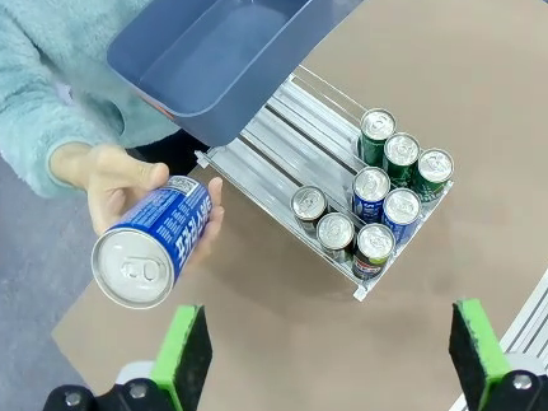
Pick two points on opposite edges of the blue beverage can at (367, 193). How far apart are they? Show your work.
Actual size ≈ 4.5 cm
Opposite edges: (352, 190), (384, 198)
Size in pixels = sqrt((384 - 352)^2 + (198 - 190)^2) = 33 px
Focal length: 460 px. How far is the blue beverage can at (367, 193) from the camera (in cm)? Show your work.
Distance = focal length * actual size / size in pixels = 460 * 4.5 / 33 = 62.7 cm
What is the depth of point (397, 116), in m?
0.821
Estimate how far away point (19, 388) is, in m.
1.413
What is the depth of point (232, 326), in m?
0.696
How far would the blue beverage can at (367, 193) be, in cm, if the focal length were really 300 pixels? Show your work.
Distance = focal length * actual size / size in pixels = 300 * 4.5 / 33 = 40.9 cm
